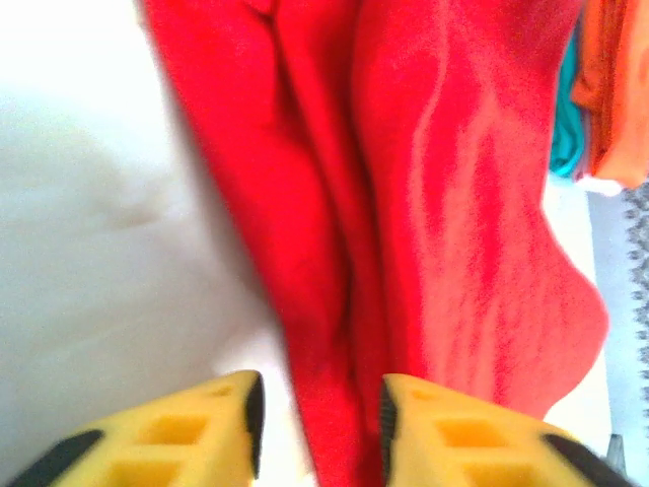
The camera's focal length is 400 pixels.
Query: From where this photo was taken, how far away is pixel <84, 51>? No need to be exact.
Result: About 3 inches
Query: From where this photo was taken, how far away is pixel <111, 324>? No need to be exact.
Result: About 3 inches
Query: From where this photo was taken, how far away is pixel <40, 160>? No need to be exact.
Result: About 3 inches
